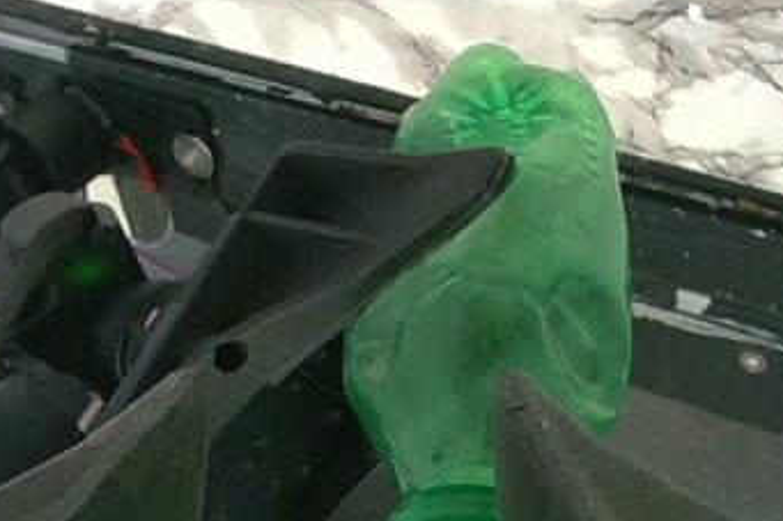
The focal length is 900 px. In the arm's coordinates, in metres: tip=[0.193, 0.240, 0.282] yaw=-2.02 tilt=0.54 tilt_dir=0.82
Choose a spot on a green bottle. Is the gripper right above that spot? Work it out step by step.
Green bottle: pixel (526, 290)
Where the gripper would land: (566, 115)
Error right in the picture: about 0.012 m, ignoring height (the point only appears left of the landing spot because of the viewpoint)
Error up in the picture: about -0.011 m
Picture right, in the arm's axes = (cos(yaw), sin(yaw)) = (cos(-2.02), sin(-2.02)) = (-0.434, -0.901)
Picture up, in the arm's axes = (-sin(yaw), cos(yaw)) = (0.901, -0.434)
Move = error right * picture right + error up * picture up = 0.012 * (-0.434, -0.901) + (-0.011) * (0.901, -0.434) = (-0.015, -0.006) m
Target = tip + move = (0.193, 0.240) + (-0.015, -0.006) = (0.178, 0.234) m
Distance to move = sqrt((-0.015)^2 + (-0.006)^2) = 0.016 m
Lined up (within 0.02 m)? 0.016 < 0.02, so yes
